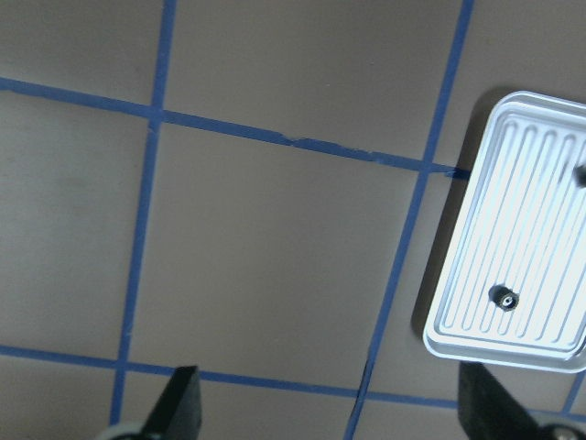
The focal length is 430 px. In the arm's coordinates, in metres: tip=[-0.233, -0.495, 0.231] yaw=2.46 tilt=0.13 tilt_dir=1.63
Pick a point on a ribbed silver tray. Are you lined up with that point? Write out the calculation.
Ribbed silver tray: at (532, 221)
Where the gripper would land: (285, 231)
Offset right in the image ≈ 0.237 m
Offset up in the image ≈ -0.001 m
Image right, in the arm's axes = (cos(yaw), sin(yaw)) = (cos(2.46), sin(2.46)) = (-0.777, 0.630)
Image up, in the arm's axes = (-sin(yaw), cos(yaw)) = (-0.630, -0.777)
Move = offset right × image right + offset up × image up = 0.237 × (-0.777, 0.630) + (-0.001) × (-0.630, -0.777) = (-0.184, 0.150) m
Goal = tip + move = (-0.233, -0.495) + (-0.184, 0.150) = (-0.417, -0.345) m
Distance to move = √((-0.184)² + 0.150²) = 0.237 m
Lined up (within 0.02 m)? 0.237 ≥ 0.02, so no
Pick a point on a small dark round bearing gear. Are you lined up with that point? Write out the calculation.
Small dark round bearing gear: at (503, 295)
Where the gripper would land: (285, 231)
Offset right in the image ≈ 0.211 m
Offset up in the image ≈ -0.072 m
Image right, in the arm's axes = (cos(yaw), sin(yaw)) = (cos(2.46), sin(2.46)) = (-0.777, 0.630)
Image up, in the arm's axes = (-sin(yaw), cos(yaw)) = (-0.630, -0.777)
Move = offset right × image right + offset up × image up = 0.211 × (-0.777, 0.630) + (-0.072) × (-0.630, -0.777) = (-0.119, 0.189) m
Goal = tip + move = (-0.233, -0.495) + (-0.119, 0.189) = (-0.352, -0.306) m
Distance to move = √((-0.119)² + 0.189²) = 0.223 m
Lined up (within 0.02 m)? 0.223 ≥ 0.02, so no
